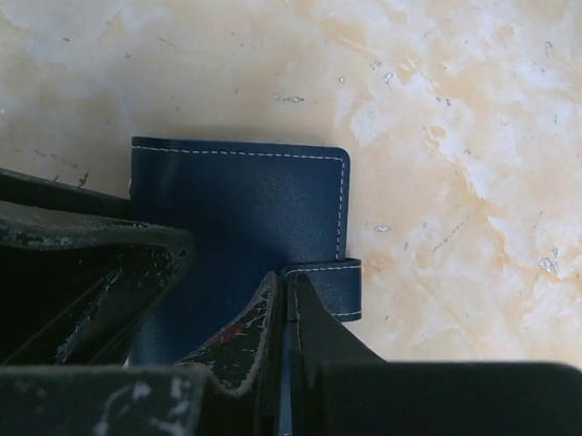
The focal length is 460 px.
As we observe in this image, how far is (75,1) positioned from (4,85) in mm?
34

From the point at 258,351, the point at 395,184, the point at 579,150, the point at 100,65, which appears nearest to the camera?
the point at 258,351

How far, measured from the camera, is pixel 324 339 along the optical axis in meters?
0.09

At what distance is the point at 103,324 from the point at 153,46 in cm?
9.3

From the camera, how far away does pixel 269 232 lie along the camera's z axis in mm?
153

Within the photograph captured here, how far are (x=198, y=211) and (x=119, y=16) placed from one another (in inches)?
2.70

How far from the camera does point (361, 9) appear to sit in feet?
0.55

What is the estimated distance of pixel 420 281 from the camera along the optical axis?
18.9 centimetres

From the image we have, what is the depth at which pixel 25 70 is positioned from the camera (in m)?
0.14

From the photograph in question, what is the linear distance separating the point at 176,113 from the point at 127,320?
0.07 meters

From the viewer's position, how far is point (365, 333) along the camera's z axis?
18.5cm

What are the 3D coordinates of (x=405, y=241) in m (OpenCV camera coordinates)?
(0.047, 0.009, 0.185)

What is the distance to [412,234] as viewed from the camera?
0.608ft

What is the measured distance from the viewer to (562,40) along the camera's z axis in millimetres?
194

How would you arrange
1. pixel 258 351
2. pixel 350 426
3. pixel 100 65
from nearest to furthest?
pixel 350 426
pixel 258 351
pixel 100 65

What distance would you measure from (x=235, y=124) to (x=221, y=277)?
54 millimetres

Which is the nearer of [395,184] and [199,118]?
[199,118]

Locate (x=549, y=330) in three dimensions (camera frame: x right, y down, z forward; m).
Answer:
(0.122, 0.053, 0.211)

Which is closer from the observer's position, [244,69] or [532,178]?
[244,69]

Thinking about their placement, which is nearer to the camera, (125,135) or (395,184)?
(125,135)

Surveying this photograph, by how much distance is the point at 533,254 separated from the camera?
0.20m

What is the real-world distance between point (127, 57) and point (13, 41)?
0.03 meters

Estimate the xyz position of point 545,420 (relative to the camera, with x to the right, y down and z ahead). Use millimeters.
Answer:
(18, 14, 31)
